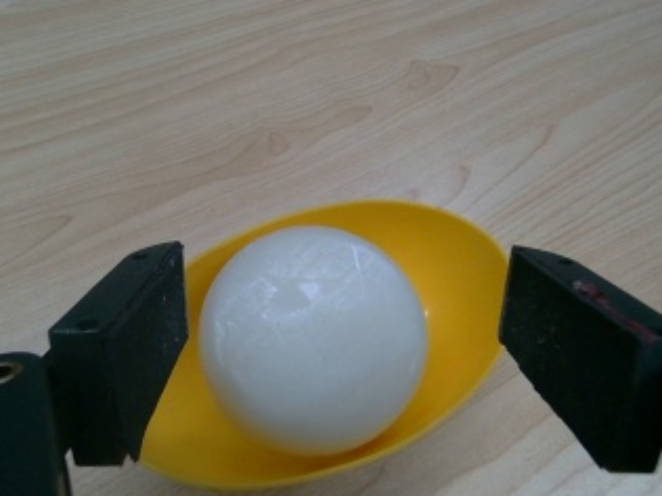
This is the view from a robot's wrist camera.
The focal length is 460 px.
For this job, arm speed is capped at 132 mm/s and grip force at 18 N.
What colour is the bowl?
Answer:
Yellow
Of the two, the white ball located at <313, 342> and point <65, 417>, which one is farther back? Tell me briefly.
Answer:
the white ball located at <313, 342>
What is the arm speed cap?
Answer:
132 mm/s
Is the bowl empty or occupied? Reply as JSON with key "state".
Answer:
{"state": "occupied"}
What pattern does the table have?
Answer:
The table has a light wood-grain pattern.
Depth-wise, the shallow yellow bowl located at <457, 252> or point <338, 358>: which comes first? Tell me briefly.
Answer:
Closer: point <338, 358>
